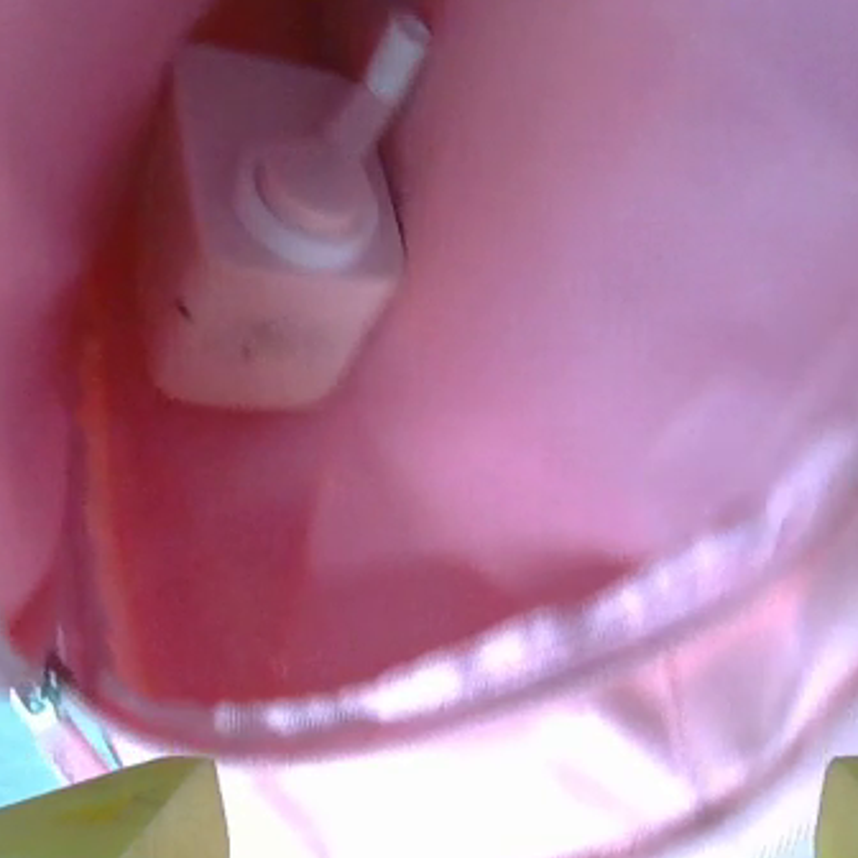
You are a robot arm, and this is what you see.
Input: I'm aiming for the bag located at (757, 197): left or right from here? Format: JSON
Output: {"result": "right"}
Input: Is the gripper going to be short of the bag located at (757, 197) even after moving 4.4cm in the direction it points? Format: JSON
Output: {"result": true}
